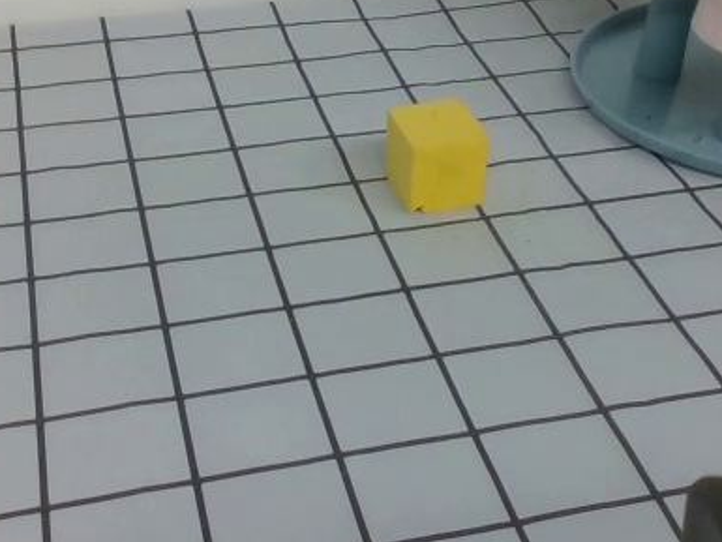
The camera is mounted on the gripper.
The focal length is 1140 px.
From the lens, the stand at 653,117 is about 56.4 cm away.
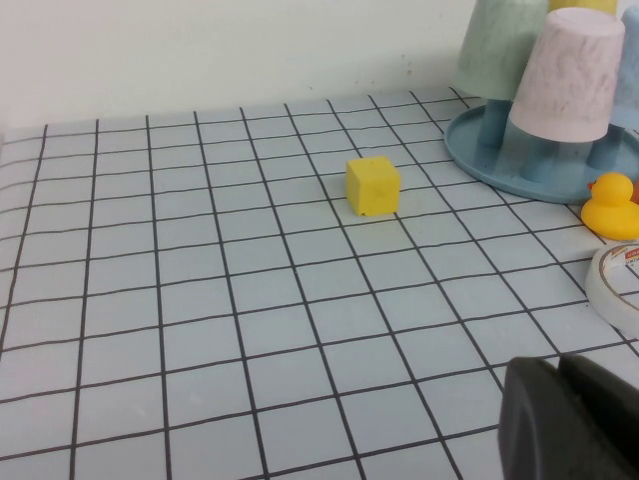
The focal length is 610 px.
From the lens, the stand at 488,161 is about 56.7 cm away.
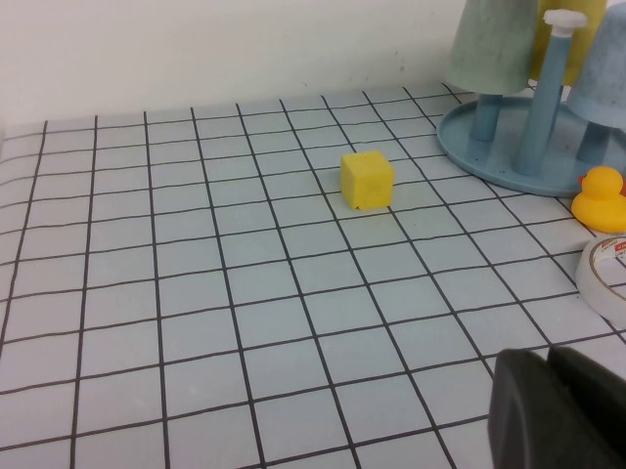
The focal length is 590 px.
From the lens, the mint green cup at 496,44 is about 52.0 cm away.
